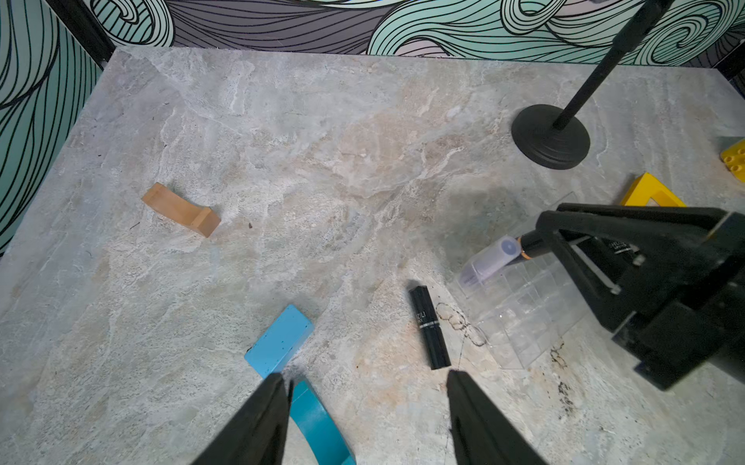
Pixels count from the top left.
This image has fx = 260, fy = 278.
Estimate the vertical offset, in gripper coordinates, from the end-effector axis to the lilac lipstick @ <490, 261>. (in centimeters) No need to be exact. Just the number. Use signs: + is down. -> 4
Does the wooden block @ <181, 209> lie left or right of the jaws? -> left
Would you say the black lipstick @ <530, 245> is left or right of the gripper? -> right
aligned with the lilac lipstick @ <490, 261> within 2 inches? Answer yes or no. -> no
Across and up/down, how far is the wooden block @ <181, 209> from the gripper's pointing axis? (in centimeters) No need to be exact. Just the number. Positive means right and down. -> [-22, 2]
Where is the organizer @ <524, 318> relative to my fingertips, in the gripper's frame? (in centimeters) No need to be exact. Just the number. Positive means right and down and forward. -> [17, 12, 15]
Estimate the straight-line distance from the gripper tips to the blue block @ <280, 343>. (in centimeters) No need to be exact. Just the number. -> 16
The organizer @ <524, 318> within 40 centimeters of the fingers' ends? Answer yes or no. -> yes
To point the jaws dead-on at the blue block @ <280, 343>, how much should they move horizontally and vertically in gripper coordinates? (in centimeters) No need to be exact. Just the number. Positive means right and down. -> [-8, 10]
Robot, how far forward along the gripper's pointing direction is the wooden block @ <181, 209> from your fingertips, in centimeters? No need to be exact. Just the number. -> 22
